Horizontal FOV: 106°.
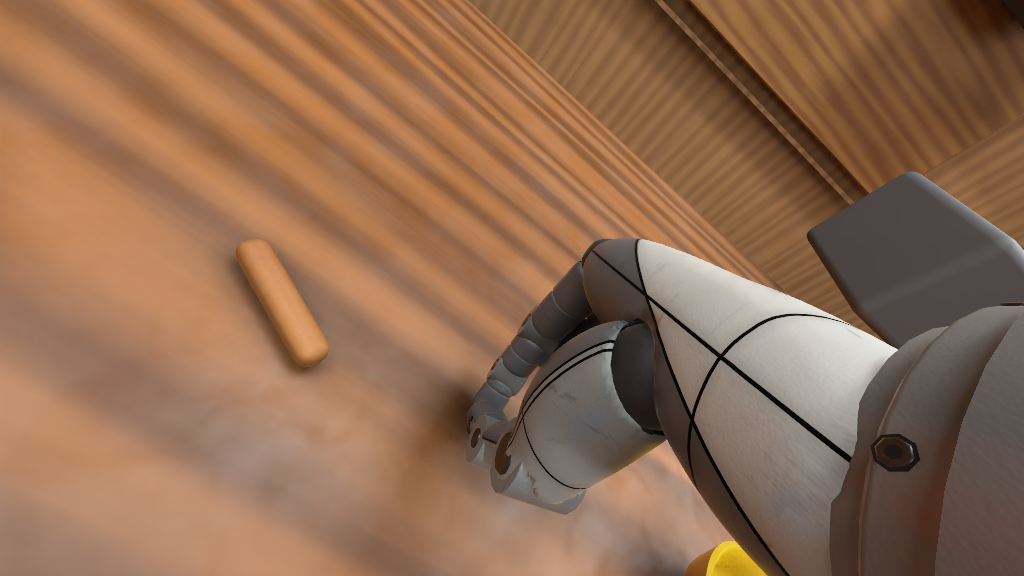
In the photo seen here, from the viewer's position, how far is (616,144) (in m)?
0.598

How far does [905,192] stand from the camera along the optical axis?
0.556 meters

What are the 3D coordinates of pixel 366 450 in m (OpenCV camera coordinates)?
(-0.057, 0.064, 0.151)

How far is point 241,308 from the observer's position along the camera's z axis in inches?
6.02

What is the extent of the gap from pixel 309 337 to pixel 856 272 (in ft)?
2.264

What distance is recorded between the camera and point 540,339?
6.69 inches

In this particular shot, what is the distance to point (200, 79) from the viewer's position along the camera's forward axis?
20.3cm

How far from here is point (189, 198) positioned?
16.5cm

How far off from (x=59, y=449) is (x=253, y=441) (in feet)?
0.148

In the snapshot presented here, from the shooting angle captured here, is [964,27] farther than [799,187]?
No

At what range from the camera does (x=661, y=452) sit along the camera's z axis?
0.254 metres

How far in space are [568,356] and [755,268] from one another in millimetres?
720

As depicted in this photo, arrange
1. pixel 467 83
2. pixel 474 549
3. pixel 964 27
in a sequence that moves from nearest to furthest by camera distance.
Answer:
pixel 474 549
pixel 467 83
pixel 964 27

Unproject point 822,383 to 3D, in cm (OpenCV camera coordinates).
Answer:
(4.2, 1.3, 5.3)

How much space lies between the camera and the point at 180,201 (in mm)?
162

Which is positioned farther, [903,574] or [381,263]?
[381,263]

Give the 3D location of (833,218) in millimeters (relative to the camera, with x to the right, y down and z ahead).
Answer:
(531, -115, 635)

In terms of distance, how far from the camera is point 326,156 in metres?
0.225

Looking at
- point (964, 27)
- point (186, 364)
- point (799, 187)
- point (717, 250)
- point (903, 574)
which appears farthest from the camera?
point (799, 187)

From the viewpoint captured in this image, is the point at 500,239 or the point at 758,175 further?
the point at 758,175

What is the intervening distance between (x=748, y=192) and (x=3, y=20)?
1.553 meters

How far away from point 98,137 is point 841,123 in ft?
4.979

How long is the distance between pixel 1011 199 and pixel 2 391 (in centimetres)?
194.4
